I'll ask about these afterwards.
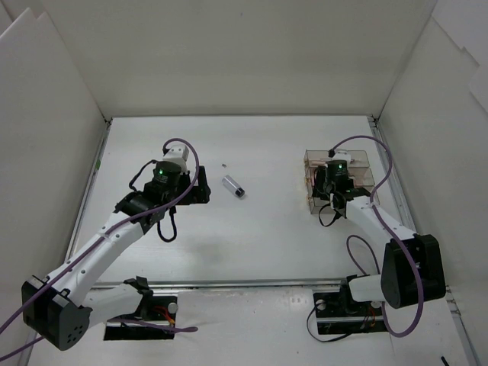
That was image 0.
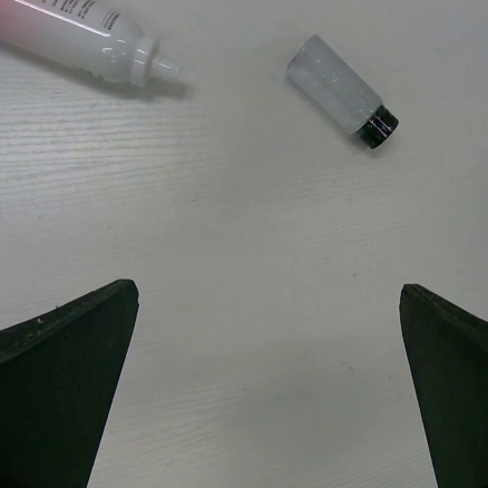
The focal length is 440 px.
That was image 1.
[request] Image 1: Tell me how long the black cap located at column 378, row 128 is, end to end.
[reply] 0.028 meters.
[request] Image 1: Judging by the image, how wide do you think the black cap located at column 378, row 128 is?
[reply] 0.020 meters.
